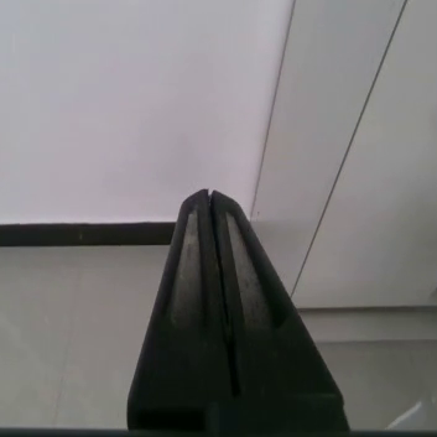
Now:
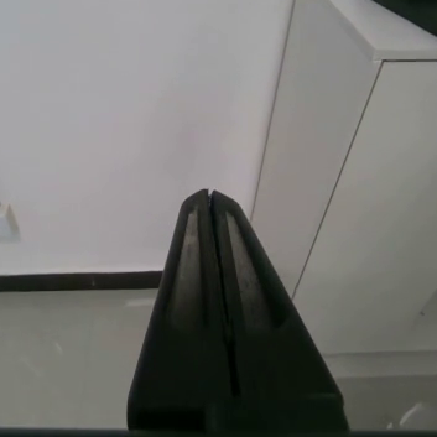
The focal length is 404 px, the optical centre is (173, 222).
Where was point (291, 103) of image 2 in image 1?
out of view
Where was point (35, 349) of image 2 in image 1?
[11, 309]
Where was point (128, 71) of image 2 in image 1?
out of view
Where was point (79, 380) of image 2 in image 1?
[62, 343]
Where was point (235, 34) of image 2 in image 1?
out of view
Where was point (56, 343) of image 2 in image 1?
[36, 302]
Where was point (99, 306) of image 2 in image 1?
[87, 263]
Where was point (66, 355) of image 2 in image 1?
[47, 316]
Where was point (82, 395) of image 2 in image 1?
[64, 360]
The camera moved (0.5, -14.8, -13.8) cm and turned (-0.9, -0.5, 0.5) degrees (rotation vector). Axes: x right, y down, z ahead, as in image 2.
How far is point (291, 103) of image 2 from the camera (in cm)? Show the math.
Same point in image 1: out of view, so can't triangulate
Depth ≈ 67.6 cm
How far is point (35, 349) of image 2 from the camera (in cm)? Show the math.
Same point in image 1: (11, 309)
Lens distortion: small
Corrected for the turn = (11, 309) rotated by (0.9, 0.5, -0.5) degrees = (16, 303)
Shift in y = 303 − 349 = -46 px
Pixels from centre = 303 − 222 = 81 px
Depth = (focal length × move down − pixels from centre × move ahead) / shift = (404 × (-14.8) − 81 × (-13.8)) / (-46) = (-5979.2 − (-1117.8)) / (-46) = -4861.4 / (-46) = 105.7 cm
